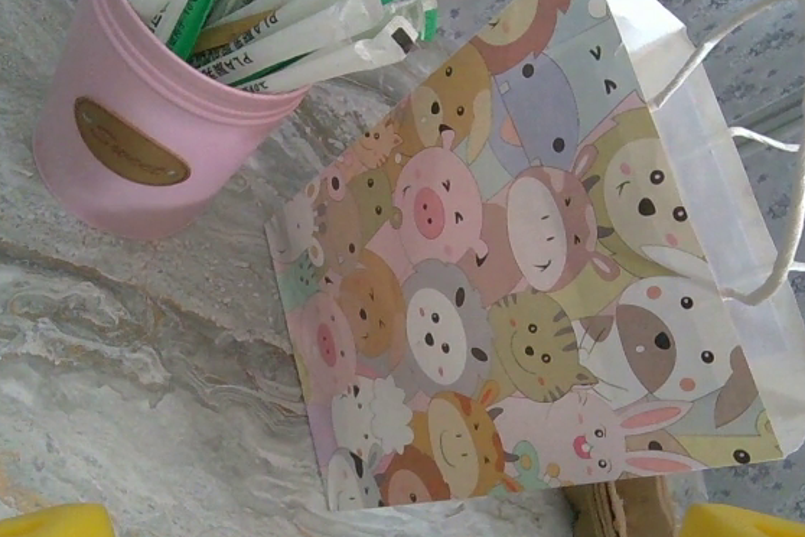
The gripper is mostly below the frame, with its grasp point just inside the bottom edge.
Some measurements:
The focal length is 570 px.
fingertip-to-cartoon bag near (524,293) distance: 182 mm
